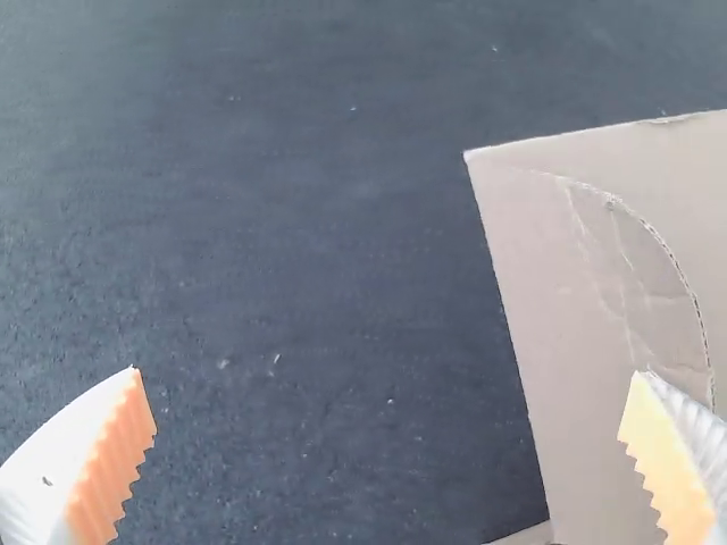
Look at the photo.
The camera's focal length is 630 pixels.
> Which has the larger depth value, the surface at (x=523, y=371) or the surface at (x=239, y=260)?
Between the surface at (x=523, y=371) and the surface at (x=239, y=260), the more distant from the lens is the surface at (x=239, y=260).
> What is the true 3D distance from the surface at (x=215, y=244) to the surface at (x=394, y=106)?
Taking depth into account, the surface at (x=215, y=244) and the surface at (x=394, y=106) are 0.132 m apart.
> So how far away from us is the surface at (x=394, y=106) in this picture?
The estimated depth of the surface at (x=394, y=106) from the camera is 0.354 m.
